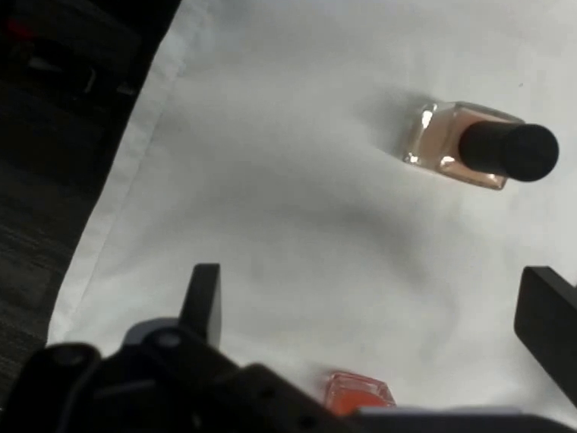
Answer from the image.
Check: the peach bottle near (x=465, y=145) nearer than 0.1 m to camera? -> No
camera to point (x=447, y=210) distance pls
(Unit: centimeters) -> About 24.5 cm
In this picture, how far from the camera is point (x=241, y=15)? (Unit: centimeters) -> About 22.5 cm
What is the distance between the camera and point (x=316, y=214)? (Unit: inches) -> About 9.5 in
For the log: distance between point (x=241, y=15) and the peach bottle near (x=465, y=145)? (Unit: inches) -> About 4.1 in
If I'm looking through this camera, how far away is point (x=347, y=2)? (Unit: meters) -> About 0.226 m
